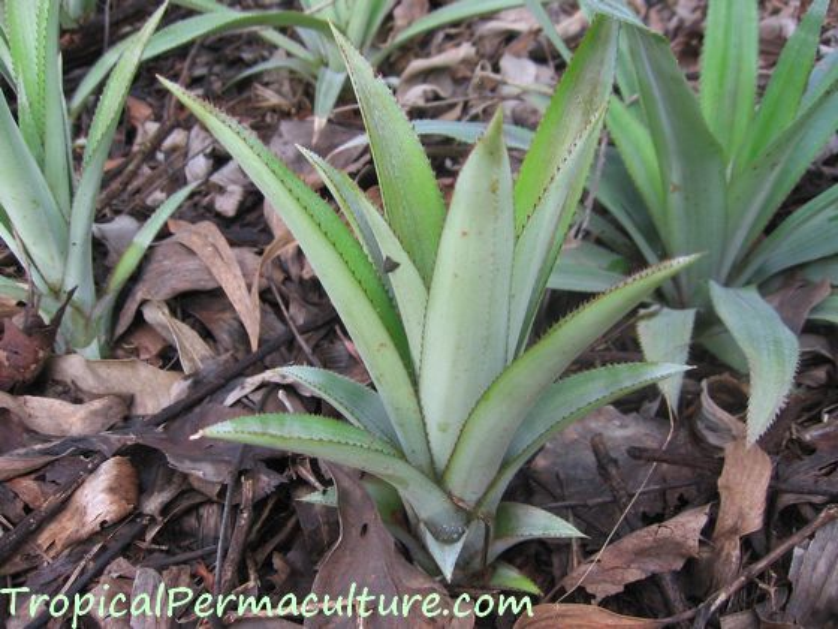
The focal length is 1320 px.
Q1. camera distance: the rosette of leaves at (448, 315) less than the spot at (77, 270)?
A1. yes

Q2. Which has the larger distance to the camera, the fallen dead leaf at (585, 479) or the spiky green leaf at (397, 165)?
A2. the fallen dead leaf

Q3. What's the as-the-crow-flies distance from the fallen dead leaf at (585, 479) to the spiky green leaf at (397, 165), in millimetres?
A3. approximately 333 mm

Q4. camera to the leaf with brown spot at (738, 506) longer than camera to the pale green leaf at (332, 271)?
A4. yes

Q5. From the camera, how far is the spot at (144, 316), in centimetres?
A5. approximately 120.7 cm

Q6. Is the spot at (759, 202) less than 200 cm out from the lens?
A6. yes

